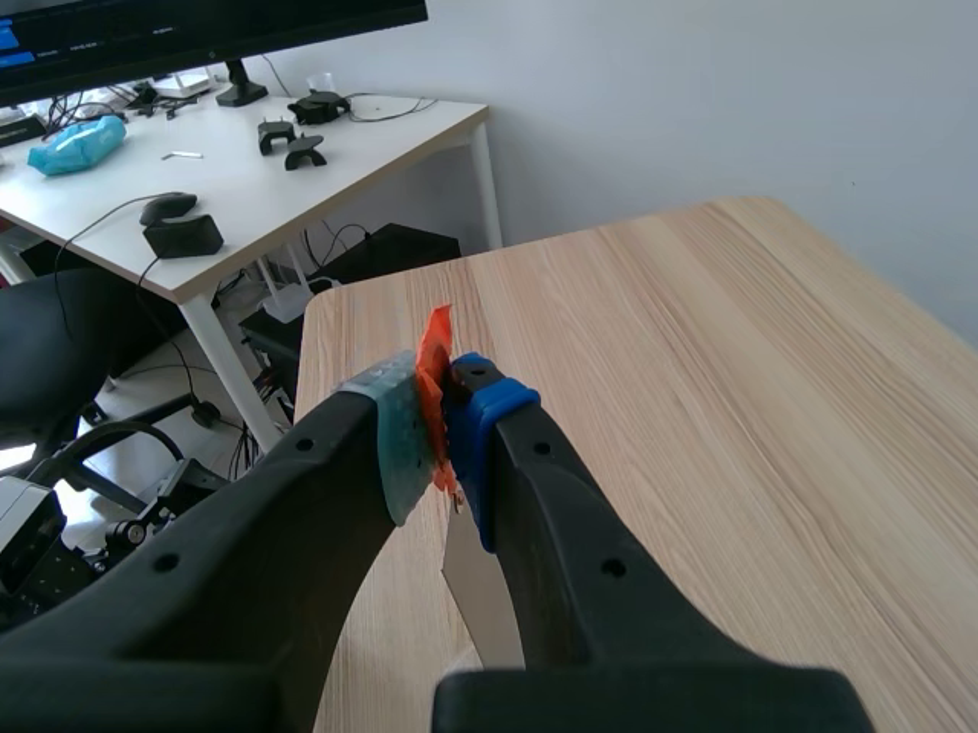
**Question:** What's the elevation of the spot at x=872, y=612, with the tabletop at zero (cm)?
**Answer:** It's 0.0 centimetres up.

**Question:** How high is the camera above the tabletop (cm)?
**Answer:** The camera is at 38.4 centimetres.

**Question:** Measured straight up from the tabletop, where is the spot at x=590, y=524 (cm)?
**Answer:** It's 32.0 centimetres up.

